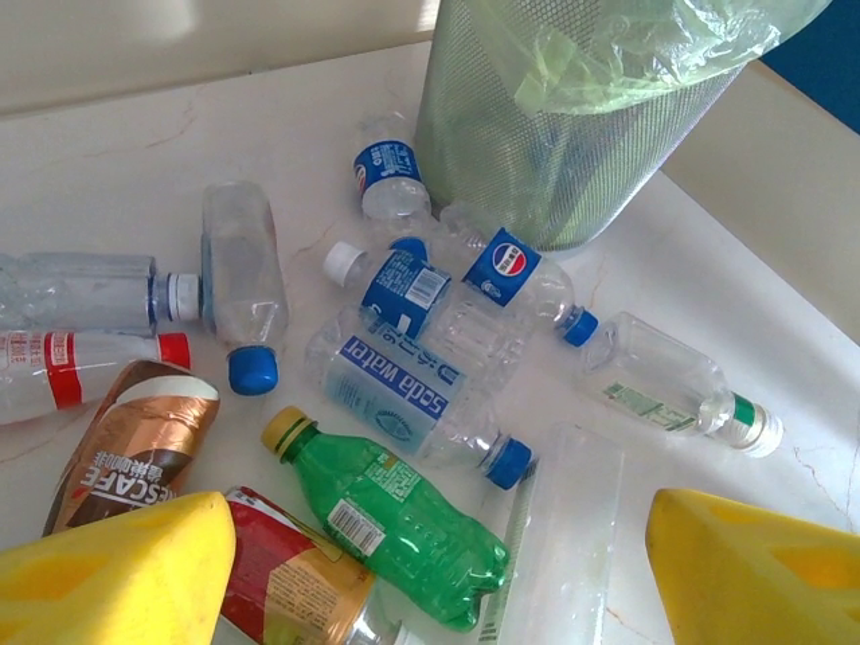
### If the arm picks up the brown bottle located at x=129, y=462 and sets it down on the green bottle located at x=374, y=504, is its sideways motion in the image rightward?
yes

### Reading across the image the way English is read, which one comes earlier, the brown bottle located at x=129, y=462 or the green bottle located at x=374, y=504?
the brown bottle

